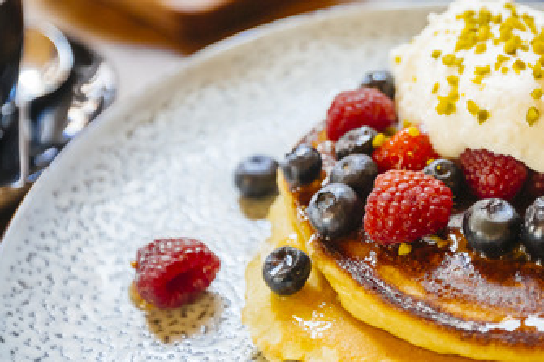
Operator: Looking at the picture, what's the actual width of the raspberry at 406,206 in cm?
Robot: 1.8 centimetres
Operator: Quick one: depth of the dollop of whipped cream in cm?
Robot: 34.2 centimetres
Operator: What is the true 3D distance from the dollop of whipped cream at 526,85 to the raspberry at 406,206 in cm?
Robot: 4.9 centimetres
